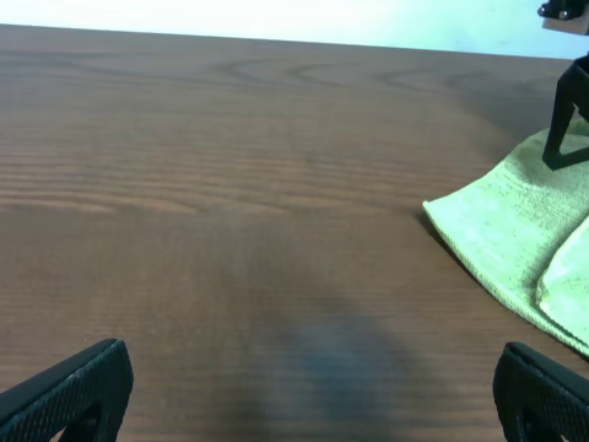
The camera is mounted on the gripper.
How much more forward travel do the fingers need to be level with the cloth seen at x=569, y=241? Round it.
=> Looks like 0.21 m.
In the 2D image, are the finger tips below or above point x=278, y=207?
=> In the 2D image, the finger tips are below point x=278, y=207.
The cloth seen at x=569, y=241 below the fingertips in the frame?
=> No.
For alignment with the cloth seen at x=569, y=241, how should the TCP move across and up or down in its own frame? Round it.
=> To center the cloth seen at x=569, y=241 on the tool axis, the gripper moves 0.21 m right and 0.08 m down.
